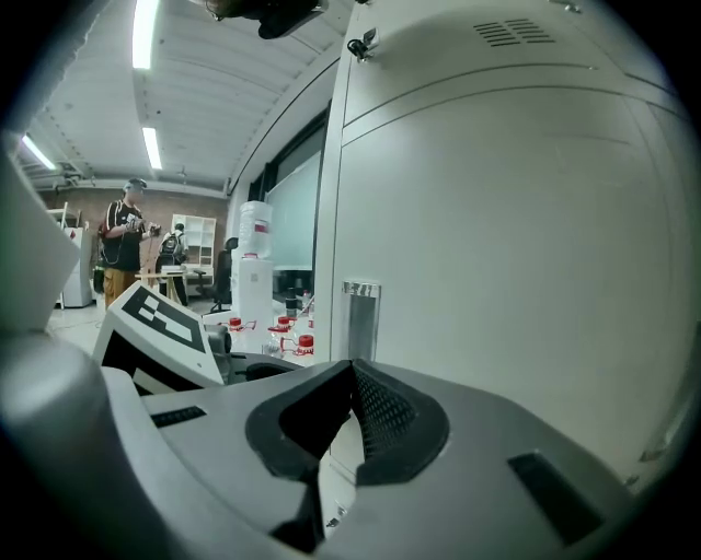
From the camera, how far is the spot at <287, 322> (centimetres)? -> 93cm.
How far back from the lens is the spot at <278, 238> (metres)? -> About 2.04m.
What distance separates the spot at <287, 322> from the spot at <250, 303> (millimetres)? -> About 468mm.
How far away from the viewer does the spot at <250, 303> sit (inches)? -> About 46in from the camera.
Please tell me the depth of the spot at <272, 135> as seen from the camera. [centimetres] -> 172cm, roughly.
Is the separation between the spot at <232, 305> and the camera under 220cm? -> yep
